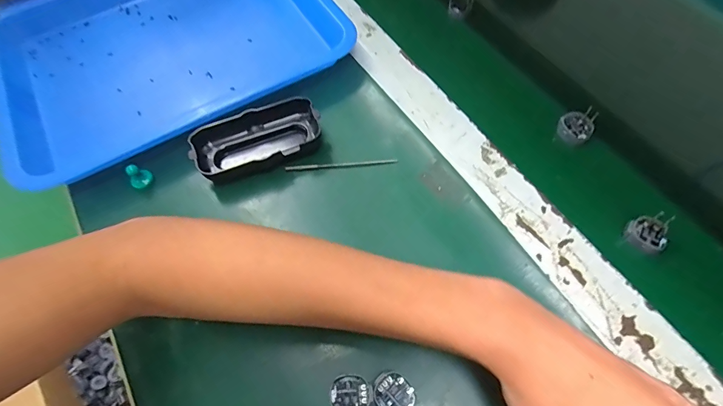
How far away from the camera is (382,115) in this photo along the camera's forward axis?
36.8cm

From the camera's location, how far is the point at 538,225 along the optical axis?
1.035 ft

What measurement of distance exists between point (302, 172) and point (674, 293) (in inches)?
12.98

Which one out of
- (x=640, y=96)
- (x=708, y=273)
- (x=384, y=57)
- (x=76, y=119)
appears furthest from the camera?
(x=640, y=96)

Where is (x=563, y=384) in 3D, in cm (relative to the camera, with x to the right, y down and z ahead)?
(10.0, 9.1, 19.7)

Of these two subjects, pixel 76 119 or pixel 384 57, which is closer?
pixel 384 57

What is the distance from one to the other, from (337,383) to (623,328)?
0.203 metres

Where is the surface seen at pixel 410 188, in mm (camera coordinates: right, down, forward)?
(42, -12, 334)

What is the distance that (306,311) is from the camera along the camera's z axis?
0.754 ft

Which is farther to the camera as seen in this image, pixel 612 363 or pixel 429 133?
pixel 429 133

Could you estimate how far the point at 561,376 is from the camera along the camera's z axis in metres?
0.198

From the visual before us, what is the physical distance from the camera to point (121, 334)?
27.4 centimetres

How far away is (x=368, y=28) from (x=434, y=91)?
0.114m

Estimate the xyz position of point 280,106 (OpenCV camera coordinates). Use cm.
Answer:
(-7.4, -8.8, 35.9)

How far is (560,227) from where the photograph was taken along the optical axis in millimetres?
314

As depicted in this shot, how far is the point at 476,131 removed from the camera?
1.183 ft

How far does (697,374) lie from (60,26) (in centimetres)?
67.5

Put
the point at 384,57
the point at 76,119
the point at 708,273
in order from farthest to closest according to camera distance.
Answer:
the point at 76,119, the point at 384,57, the point at 708,273

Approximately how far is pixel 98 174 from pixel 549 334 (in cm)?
38.1

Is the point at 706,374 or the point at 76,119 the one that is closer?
the point at 706,374

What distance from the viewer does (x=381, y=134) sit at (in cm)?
35.9

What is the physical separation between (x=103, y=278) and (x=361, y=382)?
0.557ft

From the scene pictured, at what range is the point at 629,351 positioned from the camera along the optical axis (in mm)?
270
